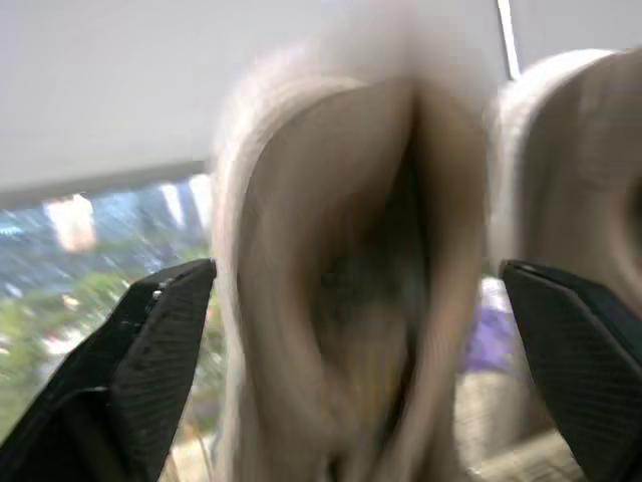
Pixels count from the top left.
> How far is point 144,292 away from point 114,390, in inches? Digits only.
0.8
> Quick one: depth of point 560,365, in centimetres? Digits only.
7.9
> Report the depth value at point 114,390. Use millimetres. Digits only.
60
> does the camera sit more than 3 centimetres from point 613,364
yes
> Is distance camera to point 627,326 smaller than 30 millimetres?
no
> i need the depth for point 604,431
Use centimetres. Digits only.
6.7
